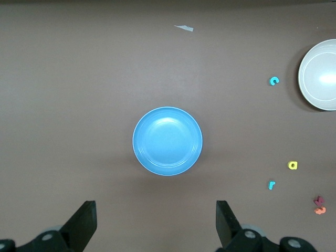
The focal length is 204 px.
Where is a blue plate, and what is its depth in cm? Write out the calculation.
Position in the image: (166, 140)
Endpoints: (132, 141), (202, 141)
Apparent span = 202 - 132 = 70 px
Physical span: about 19.8 cm
Depth = focal length * physical span / apparent span = 204 * 19.8 / 70 = 57.7 cm
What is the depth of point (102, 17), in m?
0.57
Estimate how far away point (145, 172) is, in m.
0.61
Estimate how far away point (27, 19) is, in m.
0.57
